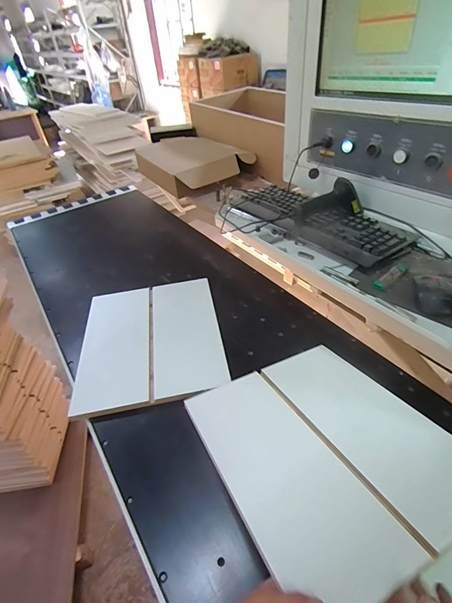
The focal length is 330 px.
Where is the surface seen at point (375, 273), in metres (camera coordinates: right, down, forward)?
(0.283, -0.053, 0.614)

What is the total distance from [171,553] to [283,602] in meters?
0.223

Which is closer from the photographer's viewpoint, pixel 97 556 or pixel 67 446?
pixel 97 556

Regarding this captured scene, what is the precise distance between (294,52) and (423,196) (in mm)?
448

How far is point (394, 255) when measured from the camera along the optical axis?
633 mm

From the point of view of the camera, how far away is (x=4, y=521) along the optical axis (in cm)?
134.7

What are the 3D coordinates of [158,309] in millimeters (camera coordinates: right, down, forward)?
(-185, 22, 899)

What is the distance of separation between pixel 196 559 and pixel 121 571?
105.8cm

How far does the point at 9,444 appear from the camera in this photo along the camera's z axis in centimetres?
121.1

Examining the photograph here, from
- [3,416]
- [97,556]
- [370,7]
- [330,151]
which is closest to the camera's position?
[370,7]

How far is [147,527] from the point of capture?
20.73 inches

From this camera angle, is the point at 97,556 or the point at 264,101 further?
the point at 264,101

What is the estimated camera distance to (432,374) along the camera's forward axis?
46.00 inches

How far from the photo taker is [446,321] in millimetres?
507

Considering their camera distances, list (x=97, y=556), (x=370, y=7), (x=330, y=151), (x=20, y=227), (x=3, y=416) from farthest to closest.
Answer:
(x=20, y=227) → (x=97, y=556) → (x=3, y=416) → (x=330, y=151) → (x=370, y=7)

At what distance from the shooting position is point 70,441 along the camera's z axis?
4.998 ft

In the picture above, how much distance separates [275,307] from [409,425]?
449 millimetres

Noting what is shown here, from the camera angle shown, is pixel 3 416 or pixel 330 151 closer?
pixel 330 151

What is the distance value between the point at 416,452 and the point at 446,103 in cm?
59.3

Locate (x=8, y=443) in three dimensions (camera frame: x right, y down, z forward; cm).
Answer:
(-80.6, 52.7, 120.4)

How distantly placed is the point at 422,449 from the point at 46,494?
1.518 m

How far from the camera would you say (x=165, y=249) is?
3.934 ft

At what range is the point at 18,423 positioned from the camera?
1.221 m
